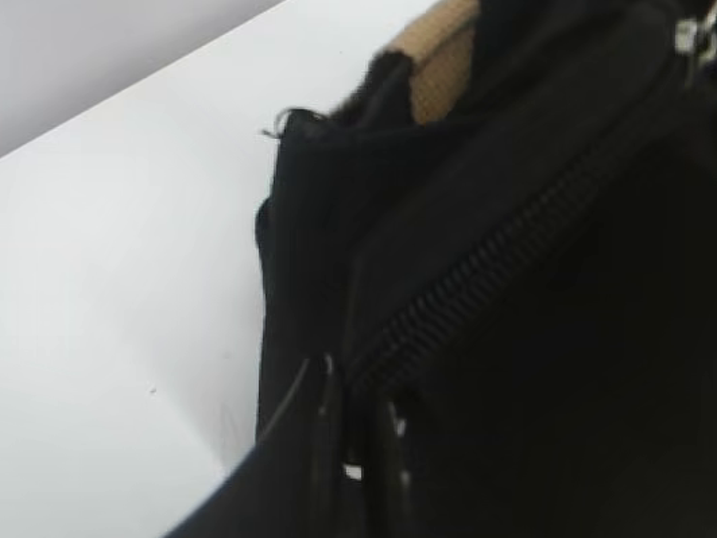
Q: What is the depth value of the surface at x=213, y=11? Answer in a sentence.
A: It's about 44.8 centimetres away.
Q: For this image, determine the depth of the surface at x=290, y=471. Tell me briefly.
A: Depth: 8.2 centimetres.
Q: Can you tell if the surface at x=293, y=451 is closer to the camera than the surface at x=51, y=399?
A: yes
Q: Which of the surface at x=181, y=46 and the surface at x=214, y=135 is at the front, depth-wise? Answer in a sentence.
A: The surface at x=214, y=135 is closer to the camera.
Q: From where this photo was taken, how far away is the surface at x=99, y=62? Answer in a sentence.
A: That's 40.4 centimetres.
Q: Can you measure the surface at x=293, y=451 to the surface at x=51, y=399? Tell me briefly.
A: Straight line: 23.7 centimetres.
